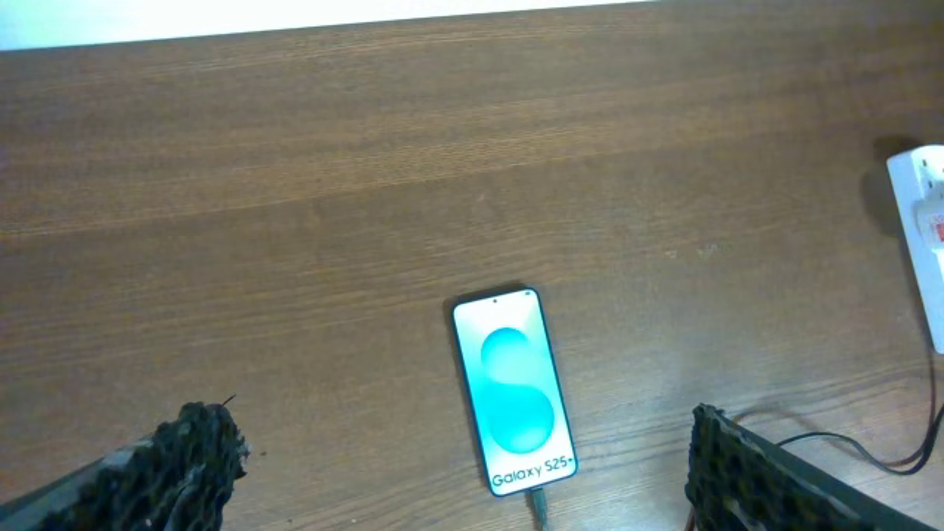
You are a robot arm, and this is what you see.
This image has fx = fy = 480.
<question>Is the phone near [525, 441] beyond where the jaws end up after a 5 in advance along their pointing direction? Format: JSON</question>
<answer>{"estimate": true}</answer>
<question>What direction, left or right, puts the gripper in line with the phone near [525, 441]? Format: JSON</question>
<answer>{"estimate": "right"}</answer>
